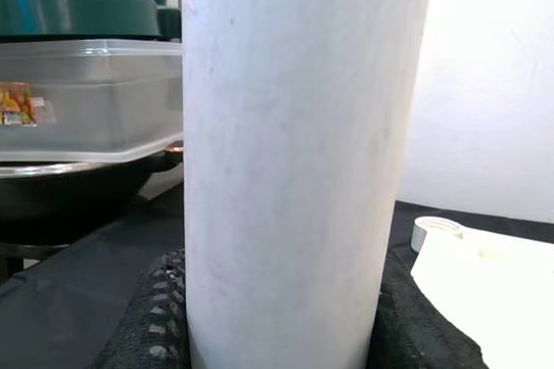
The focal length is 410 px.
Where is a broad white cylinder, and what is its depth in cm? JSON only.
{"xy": [298, 85], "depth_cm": 5.1}
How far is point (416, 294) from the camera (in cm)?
7.1
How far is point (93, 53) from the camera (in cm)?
48.4
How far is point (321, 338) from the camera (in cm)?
6.0
